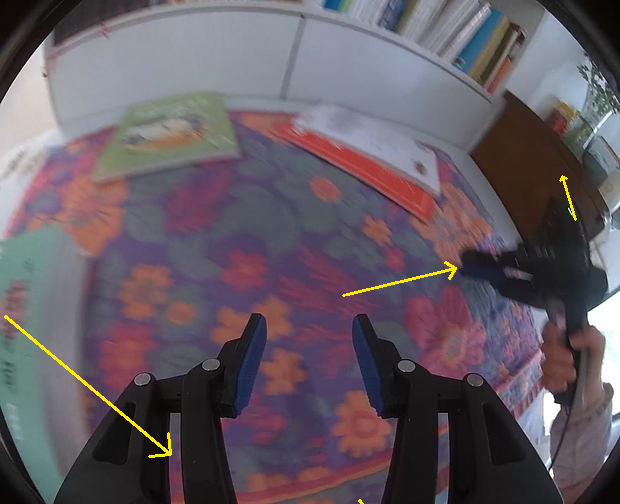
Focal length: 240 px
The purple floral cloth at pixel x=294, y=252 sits 18.9 centimetres from the camera.
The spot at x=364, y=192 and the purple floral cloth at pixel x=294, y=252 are 11.5 centimetres apart.
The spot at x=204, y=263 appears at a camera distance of 16.5 centimetres.
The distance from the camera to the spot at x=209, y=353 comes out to 13.5 centimetres.
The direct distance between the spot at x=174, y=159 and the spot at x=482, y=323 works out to 36.2 centimetres.
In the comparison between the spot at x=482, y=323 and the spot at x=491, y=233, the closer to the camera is the spot at x=482, y=323.
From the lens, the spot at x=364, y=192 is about 24.8 centimetres away.
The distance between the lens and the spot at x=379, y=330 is 17.3 centimetres.
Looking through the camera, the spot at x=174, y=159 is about 19.3 centimetres away.
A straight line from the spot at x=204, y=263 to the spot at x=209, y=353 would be 6.6 centimetres long.
